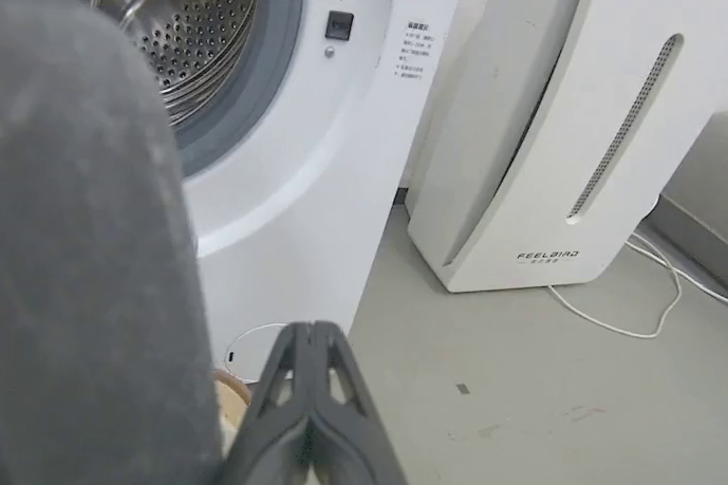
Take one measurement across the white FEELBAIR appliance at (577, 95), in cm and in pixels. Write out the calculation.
Real span ≈ 41.4 cm
Opposite edges: (469, 42), (687, 150)
Apparent span = √((687 − 469)² + (150 − 42)²) = 243 px
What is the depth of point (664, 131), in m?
0.82
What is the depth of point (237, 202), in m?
0.53
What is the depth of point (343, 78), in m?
0.47
